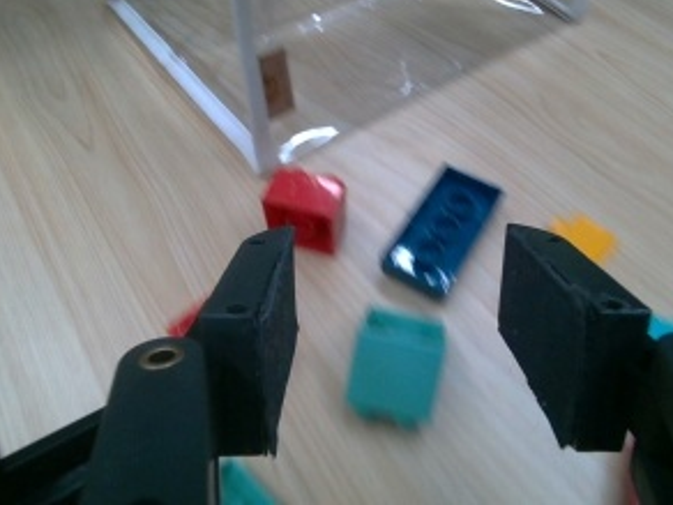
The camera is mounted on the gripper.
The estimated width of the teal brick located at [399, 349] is 3.1 cm.
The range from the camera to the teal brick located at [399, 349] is 18.1 cm.
